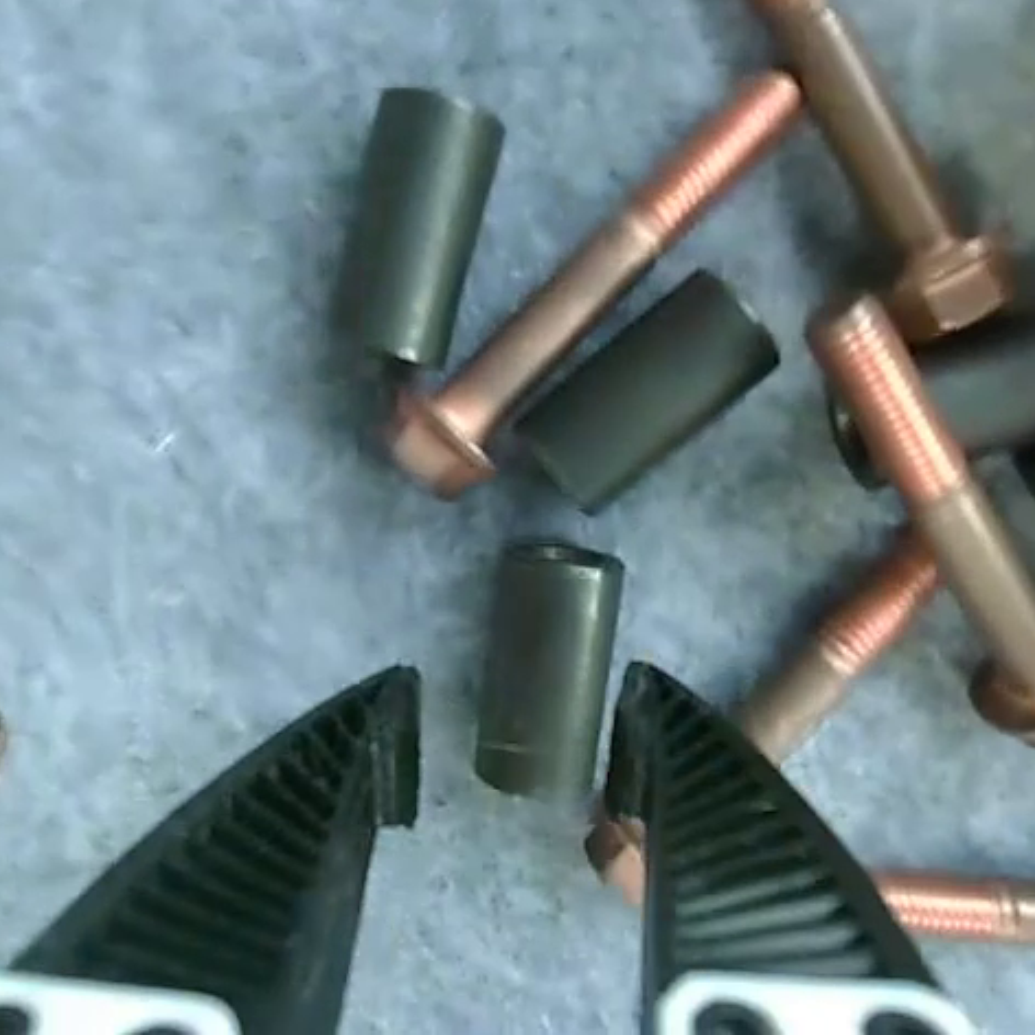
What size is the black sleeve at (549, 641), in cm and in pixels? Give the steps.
Actual size ≈ 3.6 cm
Edges: (527, 794), (564, 543)
Size in the image = √((564 - 527)² + (794 - 543)²) = 254 px
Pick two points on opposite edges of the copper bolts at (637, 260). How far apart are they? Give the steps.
Actual size ≈ 7.2 cm
Edges: (408, 471), (794, 117)
Size in the image = √((794 - 408)² + (471 - 117)²) = 524 px
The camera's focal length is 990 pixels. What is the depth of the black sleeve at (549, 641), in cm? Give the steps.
Distance from the camera = focal length × actual size / size in the image = 990 × 3.6 / 254 = 14.0 cm
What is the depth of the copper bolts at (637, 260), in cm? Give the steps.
Distance from the camera = focal length × actual size / size in the image = 990 × 7.2 / 524 = 13.6 cm
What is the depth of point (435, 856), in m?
0.16
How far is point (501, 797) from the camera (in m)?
0.15
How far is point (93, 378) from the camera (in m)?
0.15
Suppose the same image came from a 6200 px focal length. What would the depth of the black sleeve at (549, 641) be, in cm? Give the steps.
Distance from the camera = focal length × actual size / size in the image = 6200 × 3.6 / 254 = 87.9 cm
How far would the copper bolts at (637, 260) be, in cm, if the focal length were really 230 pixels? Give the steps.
Distance from the camera = focal length × actual size / size in the image = 230 × 7.2 / 524 = 3.2 cm
